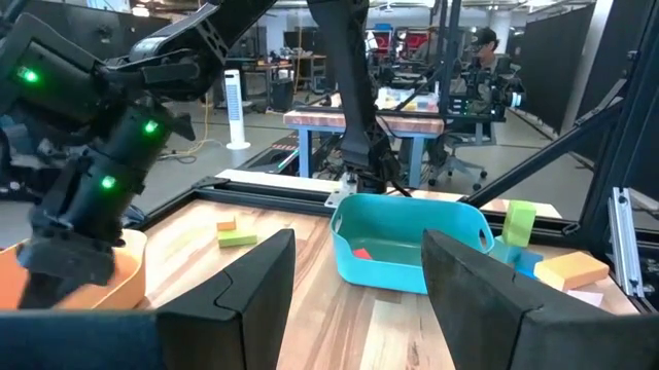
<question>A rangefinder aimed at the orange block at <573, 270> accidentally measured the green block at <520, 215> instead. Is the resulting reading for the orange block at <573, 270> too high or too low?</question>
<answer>too high</answer>
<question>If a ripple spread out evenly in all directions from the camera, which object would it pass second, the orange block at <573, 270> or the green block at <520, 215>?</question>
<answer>the green block</answer>
